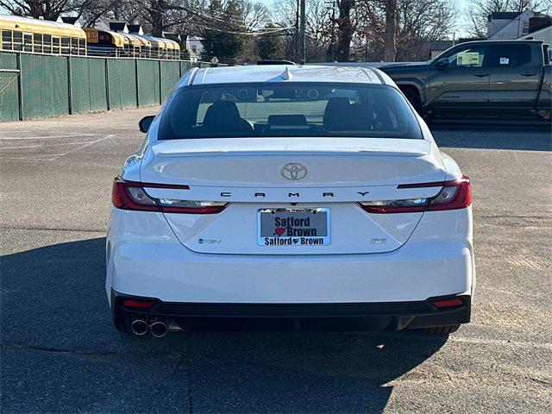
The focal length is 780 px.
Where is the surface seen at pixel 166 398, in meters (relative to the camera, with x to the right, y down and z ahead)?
(-0.55, 0.96, 3.93)

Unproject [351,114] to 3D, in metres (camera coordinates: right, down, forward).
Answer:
(0.47, -0.57, 4.83)

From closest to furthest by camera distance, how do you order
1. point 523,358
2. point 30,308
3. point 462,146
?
point 523,358 → point 30,308 → point 462,146

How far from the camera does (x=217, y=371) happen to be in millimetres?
4285

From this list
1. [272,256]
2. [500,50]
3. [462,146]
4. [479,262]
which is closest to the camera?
[272,256]

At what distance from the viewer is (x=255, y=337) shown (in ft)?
15.9

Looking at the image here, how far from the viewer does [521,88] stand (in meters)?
18.7

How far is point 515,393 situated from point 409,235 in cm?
102

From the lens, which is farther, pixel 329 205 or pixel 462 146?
pixel 462 146

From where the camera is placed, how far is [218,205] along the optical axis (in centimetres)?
376

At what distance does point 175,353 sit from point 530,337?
85.7 inches

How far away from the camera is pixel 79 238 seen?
7.36 m

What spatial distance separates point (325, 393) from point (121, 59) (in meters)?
28.6

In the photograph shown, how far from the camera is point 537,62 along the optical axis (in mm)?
18672

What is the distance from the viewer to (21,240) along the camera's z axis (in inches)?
286

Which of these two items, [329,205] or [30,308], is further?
[30,308]

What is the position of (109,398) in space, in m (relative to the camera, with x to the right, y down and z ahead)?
(-0.83, 0.96, 3.91)

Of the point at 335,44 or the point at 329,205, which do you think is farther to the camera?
the point at 335,44

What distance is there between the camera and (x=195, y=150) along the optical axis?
397 centimetres

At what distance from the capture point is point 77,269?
20.6 feet

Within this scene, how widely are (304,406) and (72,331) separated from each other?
5.71ft

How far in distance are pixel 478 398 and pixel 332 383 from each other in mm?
746

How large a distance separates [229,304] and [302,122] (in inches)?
58.4
